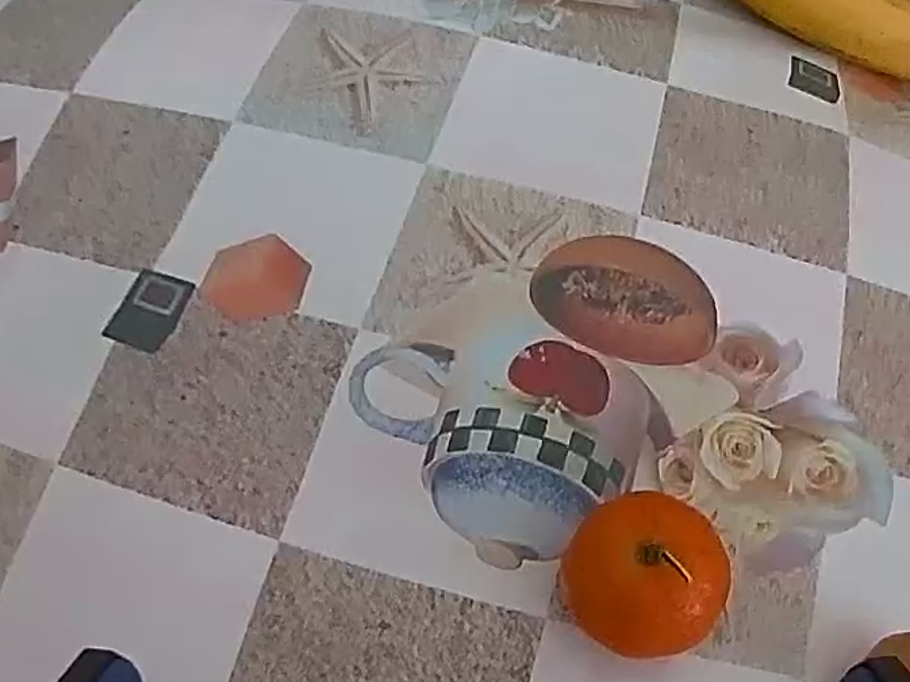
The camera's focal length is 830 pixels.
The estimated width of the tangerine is four centimetres.
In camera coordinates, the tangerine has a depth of seventeen centimetres.
